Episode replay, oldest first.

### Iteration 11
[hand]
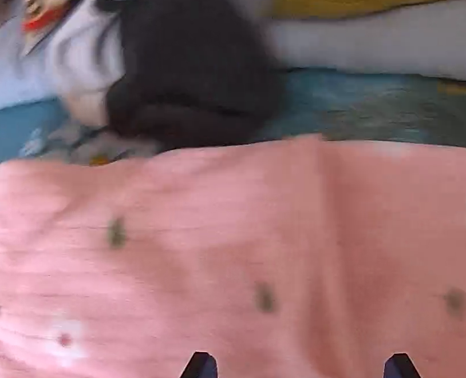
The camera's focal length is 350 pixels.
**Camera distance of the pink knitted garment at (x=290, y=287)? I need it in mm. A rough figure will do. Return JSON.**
{"result_mm": 176}

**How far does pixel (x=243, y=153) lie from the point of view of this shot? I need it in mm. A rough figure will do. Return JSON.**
{"result_mm": 218}


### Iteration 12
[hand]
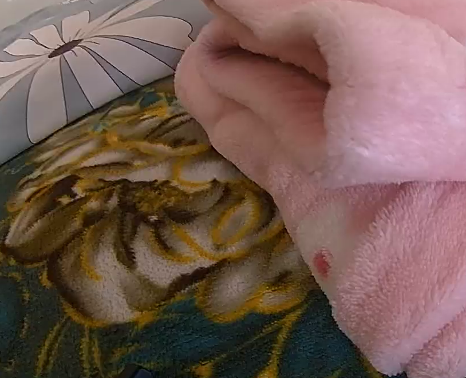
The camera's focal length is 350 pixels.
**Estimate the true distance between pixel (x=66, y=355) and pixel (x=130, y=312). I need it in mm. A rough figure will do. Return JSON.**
{"result_mm": 27}

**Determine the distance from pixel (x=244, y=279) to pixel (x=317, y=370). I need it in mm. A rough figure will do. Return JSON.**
{"result_mm": 36}

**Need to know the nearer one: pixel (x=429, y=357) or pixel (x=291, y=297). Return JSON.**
{"result": "pixel (x=429, y=357)"}

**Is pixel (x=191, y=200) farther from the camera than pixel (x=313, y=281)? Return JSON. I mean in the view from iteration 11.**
{"result": true}

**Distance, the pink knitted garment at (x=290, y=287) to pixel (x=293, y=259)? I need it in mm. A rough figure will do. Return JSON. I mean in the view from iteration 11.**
{"result_mm": 14}

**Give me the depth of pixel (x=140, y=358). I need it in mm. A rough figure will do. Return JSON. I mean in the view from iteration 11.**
{"result_mm": 180}

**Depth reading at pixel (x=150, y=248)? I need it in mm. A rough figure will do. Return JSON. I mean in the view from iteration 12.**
{"result_mm": 120}

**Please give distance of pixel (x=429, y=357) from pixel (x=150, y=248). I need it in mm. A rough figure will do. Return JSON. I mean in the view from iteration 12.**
{"result_mm": 94}

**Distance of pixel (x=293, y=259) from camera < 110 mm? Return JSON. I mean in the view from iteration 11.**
{"result": false}

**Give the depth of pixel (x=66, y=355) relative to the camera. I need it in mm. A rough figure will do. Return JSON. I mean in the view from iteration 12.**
{"result_mm": 95}

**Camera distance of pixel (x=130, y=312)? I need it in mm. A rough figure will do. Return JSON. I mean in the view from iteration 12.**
{"result_mm": 104}

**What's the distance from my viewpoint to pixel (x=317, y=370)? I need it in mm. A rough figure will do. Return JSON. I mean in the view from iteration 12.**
{"result_mm": 83}

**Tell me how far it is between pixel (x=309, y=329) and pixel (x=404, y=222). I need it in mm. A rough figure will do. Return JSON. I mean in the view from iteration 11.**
{"result_mm": 83}

